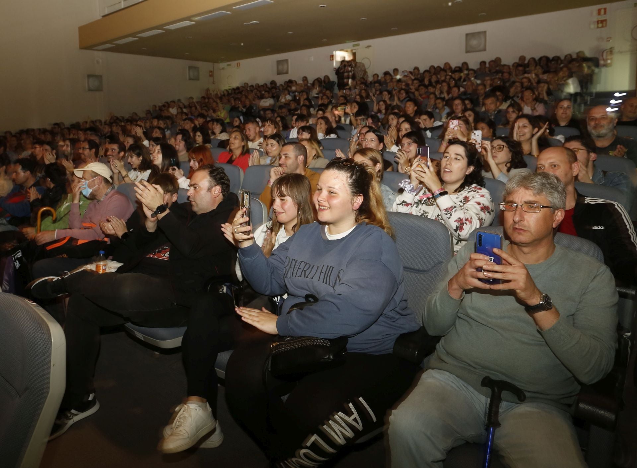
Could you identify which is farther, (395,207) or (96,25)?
(96,25)

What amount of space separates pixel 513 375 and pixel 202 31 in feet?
37.4

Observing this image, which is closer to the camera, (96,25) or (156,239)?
(156,239)

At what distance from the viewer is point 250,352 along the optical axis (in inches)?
65.5

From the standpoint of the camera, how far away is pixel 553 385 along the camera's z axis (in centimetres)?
139

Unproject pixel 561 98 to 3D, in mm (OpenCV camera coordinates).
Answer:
(3698, -2067, 6996)

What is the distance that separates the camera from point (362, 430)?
4.62 ft

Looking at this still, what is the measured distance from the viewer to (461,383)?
148cm

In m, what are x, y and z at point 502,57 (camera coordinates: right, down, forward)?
(4.00, -3.83, 10.01)

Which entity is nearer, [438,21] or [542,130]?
[542,130]

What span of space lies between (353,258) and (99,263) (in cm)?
155

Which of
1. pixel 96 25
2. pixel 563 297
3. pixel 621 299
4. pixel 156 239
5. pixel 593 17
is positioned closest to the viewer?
pixel 563 297

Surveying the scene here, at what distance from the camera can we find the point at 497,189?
8.61ft

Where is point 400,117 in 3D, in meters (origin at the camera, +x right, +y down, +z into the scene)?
(0.94, -1.34, 5.30)

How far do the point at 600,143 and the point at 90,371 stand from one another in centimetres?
396

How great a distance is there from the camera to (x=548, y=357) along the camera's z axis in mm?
1394

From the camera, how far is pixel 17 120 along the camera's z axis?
12023 millimetres

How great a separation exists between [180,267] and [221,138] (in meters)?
5.65

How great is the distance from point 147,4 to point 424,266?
10.7m

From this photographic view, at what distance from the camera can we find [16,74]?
11.9 m

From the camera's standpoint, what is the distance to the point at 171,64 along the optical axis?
15555 millimetres

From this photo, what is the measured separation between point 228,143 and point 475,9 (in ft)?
19.9

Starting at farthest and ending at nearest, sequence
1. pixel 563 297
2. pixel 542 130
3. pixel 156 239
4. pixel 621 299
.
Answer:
pixel 542 130 > pixel 156 239 > pixel 621 299 > pixel 563 297
